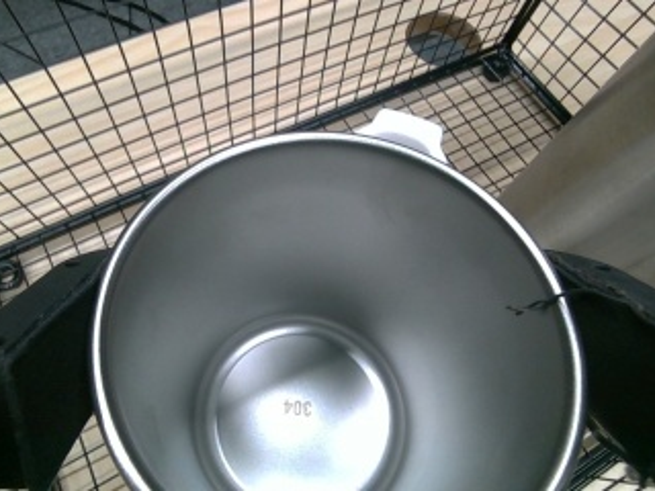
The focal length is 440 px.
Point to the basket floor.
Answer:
(9, 162)

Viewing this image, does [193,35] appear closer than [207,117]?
No

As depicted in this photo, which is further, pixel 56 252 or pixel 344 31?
pixel 344 31

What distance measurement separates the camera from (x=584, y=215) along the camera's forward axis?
13.4 cm

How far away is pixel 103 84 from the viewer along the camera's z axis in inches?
9.62

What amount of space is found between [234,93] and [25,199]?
4.93 inches

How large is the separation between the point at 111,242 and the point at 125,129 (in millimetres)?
69

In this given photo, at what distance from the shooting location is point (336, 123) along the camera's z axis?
24.8 cm

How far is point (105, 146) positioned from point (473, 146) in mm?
203

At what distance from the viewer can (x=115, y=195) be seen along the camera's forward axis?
21.7 cm

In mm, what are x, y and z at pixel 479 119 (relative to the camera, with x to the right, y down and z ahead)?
(87, -73, 264)

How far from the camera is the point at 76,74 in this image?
246 mm

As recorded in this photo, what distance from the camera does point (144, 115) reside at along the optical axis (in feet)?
0.593

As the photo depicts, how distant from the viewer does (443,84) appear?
27.1 cm

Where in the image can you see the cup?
(295, 410)

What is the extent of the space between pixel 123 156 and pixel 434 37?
0.204 metres

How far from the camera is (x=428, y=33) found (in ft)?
0.942

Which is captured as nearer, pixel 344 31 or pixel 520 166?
pixel 520 166

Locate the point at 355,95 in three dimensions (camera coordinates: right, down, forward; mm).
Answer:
(16, -88, 262)
